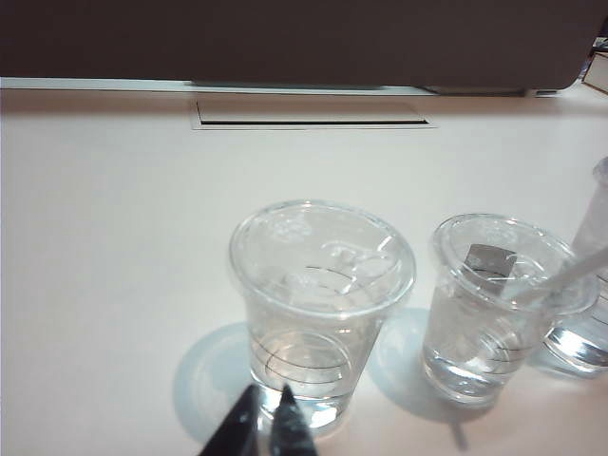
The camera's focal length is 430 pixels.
### What's the as-the-crow-flies distance from the spot at (502, 266) to the spot at (171, 119)? Answer in centimeters.
52.8 cm.

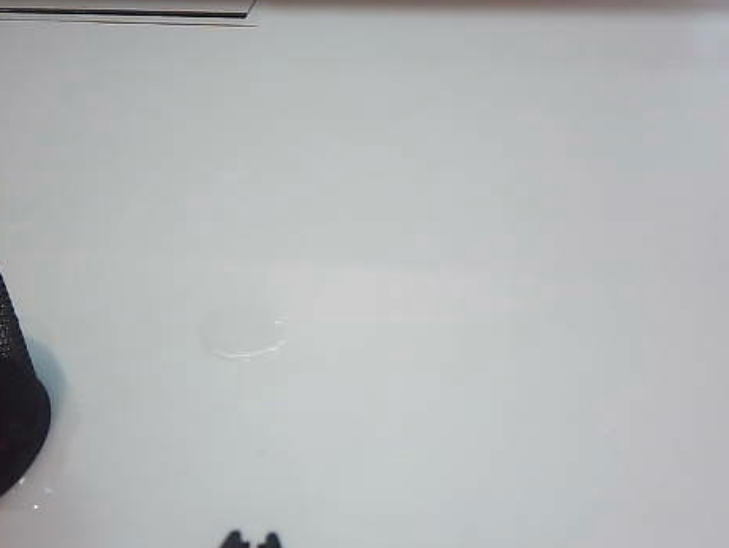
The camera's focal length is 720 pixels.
### What's the as-the-crow-flies distance from the spot at (163, 214) to the spot at (343, 460)? Answer in centimeters.
18.9 cm.

